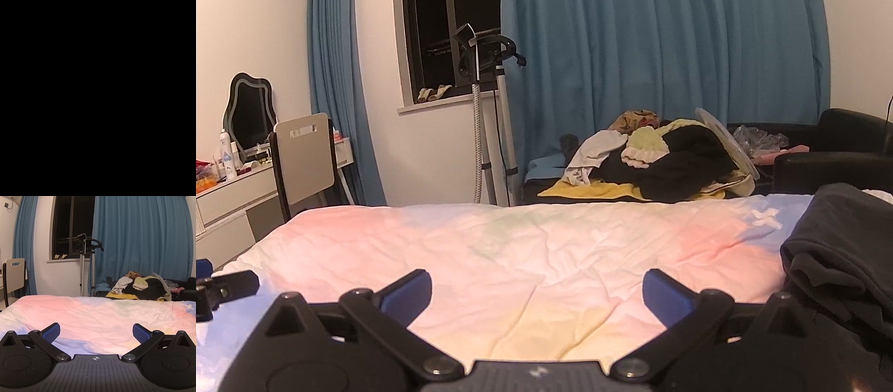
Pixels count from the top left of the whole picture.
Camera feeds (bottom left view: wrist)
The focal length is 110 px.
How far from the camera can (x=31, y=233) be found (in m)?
1.43

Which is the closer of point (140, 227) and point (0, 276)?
point (0, 276)

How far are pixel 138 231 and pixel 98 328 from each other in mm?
1534

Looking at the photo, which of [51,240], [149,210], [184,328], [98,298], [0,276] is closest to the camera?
[184,328]

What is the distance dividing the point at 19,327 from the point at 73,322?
0.731ft

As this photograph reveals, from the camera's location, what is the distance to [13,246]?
56.31 inches

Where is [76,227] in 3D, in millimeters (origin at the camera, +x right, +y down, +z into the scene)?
(-328, -1065, 1549)

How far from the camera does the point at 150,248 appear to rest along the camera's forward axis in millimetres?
1441

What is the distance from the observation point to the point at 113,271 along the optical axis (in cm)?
159.1

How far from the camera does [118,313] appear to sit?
499 millimetres

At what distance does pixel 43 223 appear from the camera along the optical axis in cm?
144.1

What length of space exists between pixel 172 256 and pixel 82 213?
158.3 cm

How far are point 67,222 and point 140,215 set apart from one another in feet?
3.81

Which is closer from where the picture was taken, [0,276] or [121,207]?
[0,276]

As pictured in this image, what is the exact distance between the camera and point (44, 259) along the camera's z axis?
1629mm

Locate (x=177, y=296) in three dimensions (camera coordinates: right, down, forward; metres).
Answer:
(0.952, 0.019, 1.119)

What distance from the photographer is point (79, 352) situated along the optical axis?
27.9cm

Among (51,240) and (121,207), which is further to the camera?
(51,240)

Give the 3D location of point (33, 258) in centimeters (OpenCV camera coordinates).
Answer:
(-106.9, -60.9, 160.7)

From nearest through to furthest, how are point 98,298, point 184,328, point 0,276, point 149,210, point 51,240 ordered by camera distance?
point 184,328, point 98,298, point 0,276, point 149,210, point 51,240

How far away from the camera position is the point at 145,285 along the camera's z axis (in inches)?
45.12

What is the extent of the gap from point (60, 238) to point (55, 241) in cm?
9.9

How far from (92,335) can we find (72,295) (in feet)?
4.82
